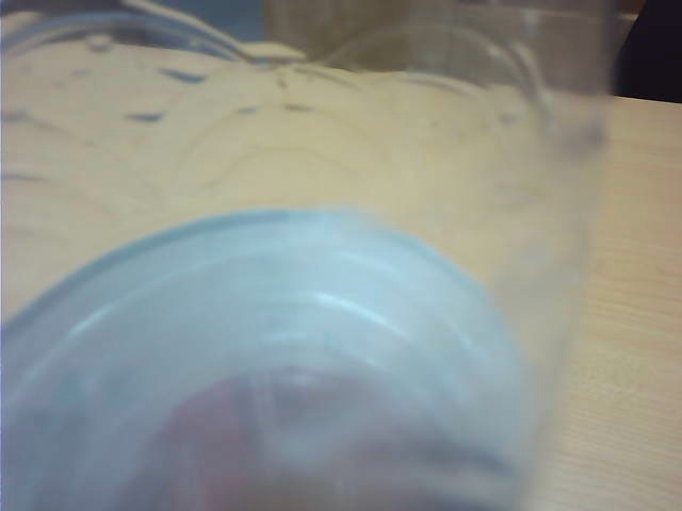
Is the point at (577,369) less than 0.1 m away from where the picture was taken?
=> No.
Is the point at (628,109) less than 0.3 m away from where the picture was taken?
=> No.
Is the point at (631,77) less than 0.4 m away from where the picture was taken?
=> No.
Is the point at (550,294) less than 0.2 m away from where the picture was taken?
=> No.
